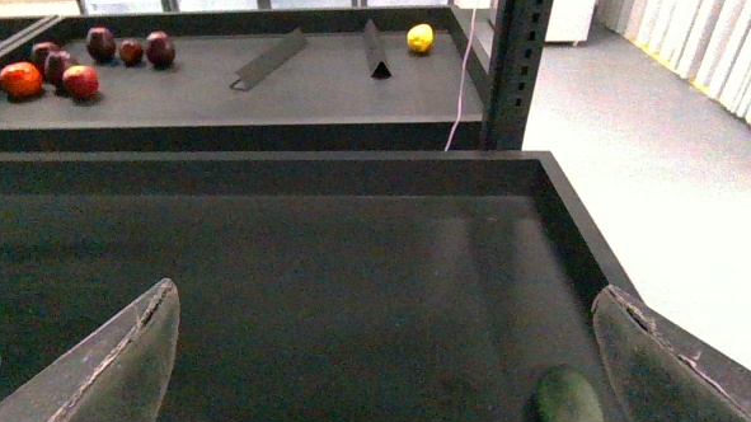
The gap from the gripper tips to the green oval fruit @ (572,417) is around 430 mm.
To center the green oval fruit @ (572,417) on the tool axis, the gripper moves 191 mm right and 325 mm down.
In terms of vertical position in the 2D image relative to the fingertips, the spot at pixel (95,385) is further down.
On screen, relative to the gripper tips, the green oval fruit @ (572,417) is lower.
